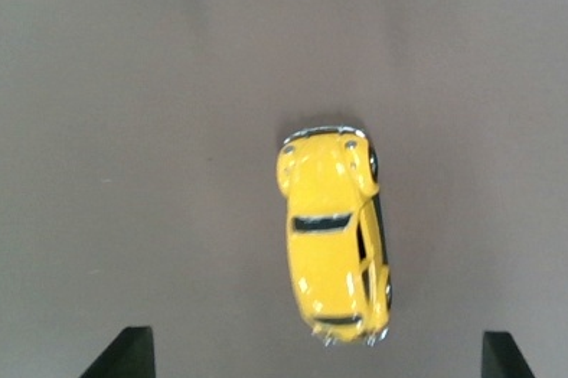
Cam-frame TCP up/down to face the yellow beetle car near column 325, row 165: Up
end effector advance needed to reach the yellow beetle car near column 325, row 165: 106 millimeters
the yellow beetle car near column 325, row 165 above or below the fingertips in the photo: Above
